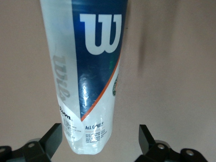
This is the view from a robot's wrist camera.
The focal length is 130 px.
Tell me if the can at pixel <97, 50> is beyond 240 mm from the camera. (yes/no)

No.

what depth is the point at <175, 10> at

Roughly 151 mm.

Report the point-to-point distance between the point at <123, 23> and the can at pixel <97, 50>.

Roughly 35 mm.

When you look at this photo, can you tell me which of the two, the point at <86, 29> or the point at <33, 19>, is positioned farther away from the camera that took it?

The point at <33, 19>.

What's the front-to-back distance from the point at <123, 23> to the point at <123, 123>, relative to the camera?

Roughly 143 mm.

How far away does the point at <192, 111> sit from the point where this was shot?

Roughly 238 mm.

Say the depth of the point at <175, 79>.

Roughly 201 mm.

